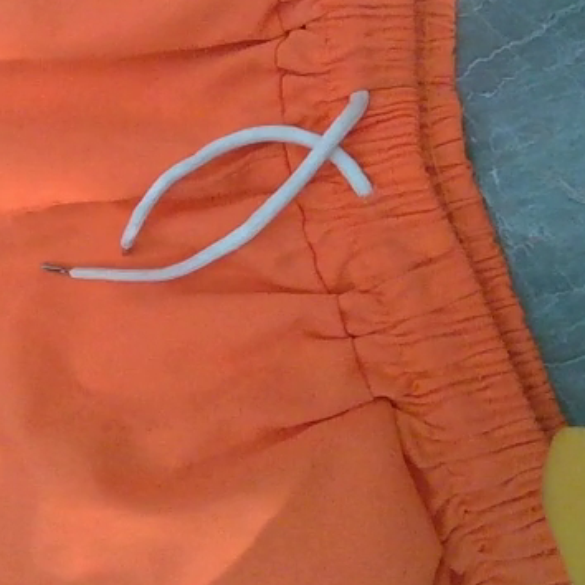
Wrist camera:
How far up or down in the gripper frame must the TCP shift to be aligned with the cloth at x=212, y=539?
Answer: 10.0 centimeters down
quick check: the elastic waistband at x=410, y=242 left or right of the tool tip
Answer: right
How much more must the gripper move forward for its fingers to be level with the elastic waistband at x=410, y=242?
Answer: 10.6 centimeters
I need to line up with the cloth at x=212, y=539. How far sideways?
Answer: 0.2 centimeters to the left
How far is it, along the gripper's heading, from the fingertips to the cloth at x=212, y=539?
Answer: 6.4 centimeters
